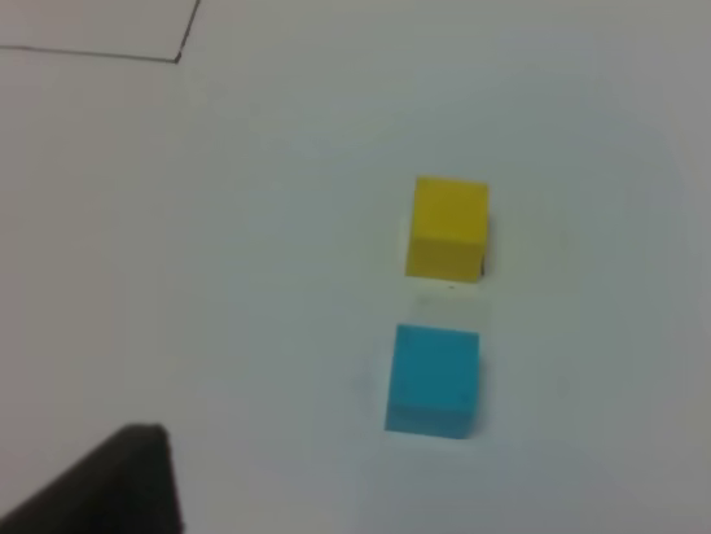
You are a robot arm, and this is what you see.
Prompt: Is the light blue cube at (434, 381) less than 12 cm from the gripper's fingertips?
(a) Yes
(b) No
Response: b

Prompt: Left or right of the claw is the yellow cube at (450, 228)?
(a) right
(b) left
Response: a

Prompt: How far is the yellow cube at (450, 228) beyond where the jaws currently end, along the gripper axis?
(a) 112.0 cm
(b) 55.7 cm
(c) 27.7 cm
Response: c

